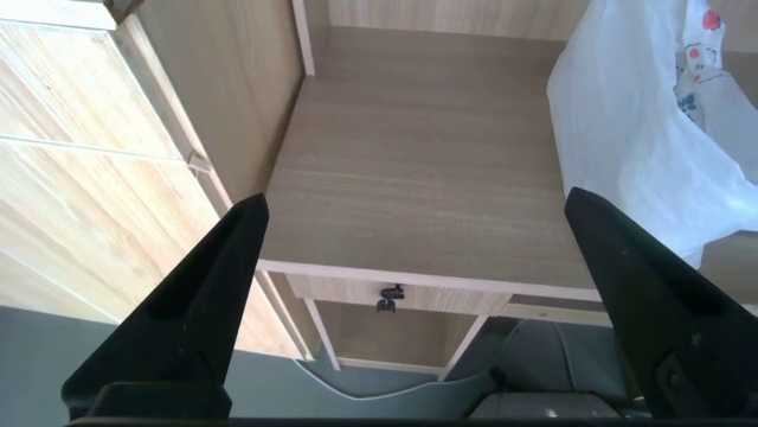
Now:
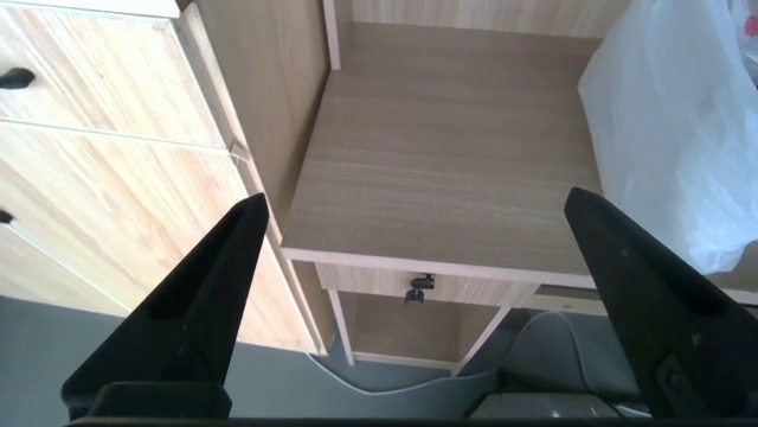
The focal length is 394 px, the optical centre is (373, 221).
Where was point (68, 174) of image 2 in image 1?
[30, 185]
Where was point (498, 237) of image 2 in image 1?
[467, 247]
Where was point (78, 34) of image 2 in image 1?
[17, 46]
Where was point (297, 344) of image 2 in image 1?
[282, 350]
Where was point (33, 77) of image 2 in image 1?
out of view
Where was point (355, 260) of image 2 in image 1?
[322, 270]
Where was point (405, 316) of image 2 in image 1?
[391, 323]
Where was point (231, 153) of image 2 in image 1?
[189, 165]
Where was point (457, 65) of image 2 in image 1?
[434, 70]
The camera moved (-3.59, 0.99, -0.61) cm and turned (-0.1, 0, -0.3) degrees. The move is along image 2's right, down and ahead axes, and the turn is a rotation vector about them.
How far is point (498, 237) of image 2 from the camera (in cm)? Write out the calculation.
In image 1: (467, 247)
Lens distortion: small
Corrected for the turn = (467, 247) rotated by (0.1, 0, 0.3) degrees = (467, 247)
Disparity in x = 467 - 498 = -31 px
Pixels from centre = 467 - 373 = 94 px
Depth = (focal length × move right - pixels from centre × move ahead) / disparity = (394 × (-3.59) - 94 × (-0.61)) / (-31) = (-1414.46 - (-57.34)) / (-31) = -1357.12 / (-31) = 43.8 cm
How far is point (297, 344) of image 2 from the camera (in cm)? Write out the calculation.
In image 1: (282, 350)
Lens distortion: small
Corrected for the turn = (282, 350) rotated by (0.1, 0, 0.3) degrees = (281, 349)
Disparity in x = 281 - 297 = -16 px
Pixels from centre = 281 - 373 = -92 px
Depth = (focal length × move right - pixels from centre × move ahead) / disparity = (394 × (-3.59) - (-92) × (-0.61)) / (-16) = (-1414.46 - 56.12) / (-16) = -1470.58 / (-16) = 91.9 cm
